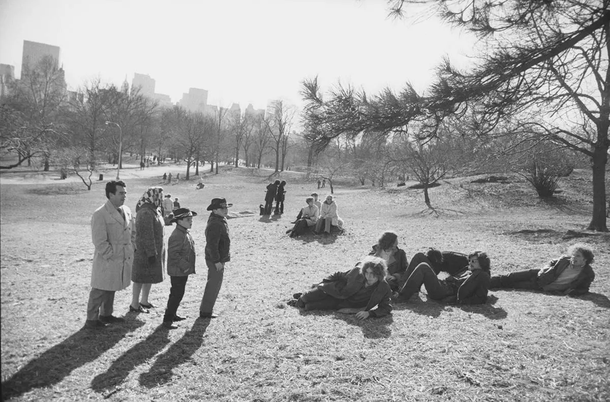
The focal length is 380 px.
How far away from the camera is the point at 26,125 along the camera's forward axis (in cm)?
277

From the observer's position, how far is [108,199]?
4.07 meters

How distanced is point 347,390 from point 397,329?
1550 millimetres

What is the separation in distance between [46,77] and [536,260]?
9060 mm

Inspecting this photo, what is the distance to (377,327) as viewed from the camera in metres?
4.63

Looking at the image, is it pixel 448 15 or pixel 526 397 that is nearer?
pixel 526 397

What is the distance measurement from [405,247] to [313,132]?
7237 millimetres

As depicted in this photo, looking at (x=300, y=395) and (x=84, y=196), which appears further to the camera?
(x=84, y=196)

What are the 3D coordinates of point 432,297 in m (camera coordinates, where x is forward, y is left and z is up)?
(5.68, -1.89, -1.43)

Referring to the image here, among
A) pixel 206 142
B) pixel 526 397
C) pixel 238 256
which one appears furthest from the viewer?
pixel 206 142

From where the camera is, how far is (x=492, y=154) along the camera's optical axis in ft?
29.8

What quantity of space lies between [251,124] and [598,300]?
195 feet

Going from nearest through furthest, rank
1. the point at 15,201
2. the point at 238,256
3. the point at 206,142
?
the point at 15,201, the point at 238,256, the point at 206,142

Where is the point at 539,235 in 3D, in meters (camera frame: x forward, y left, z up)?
(10.87, -6.64, -0.97)

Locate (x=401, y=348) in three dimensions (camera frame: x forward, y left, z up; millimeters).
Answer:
(4043, -1016, -1552)

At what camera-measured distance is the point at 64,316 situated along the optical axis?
4004mm

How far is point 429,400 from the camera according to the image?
3107mm

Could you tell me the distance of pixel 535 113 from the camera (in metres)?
4.45

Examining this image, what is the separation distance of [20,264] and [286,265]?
650cm

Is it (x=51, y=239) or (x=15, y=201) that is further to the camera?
(x=51, y=239)

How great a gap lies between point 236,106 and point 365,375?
8.30 m

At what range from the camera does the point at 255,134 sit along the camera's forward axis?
231ft

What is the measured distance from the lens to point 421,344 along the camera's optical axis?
4125mm
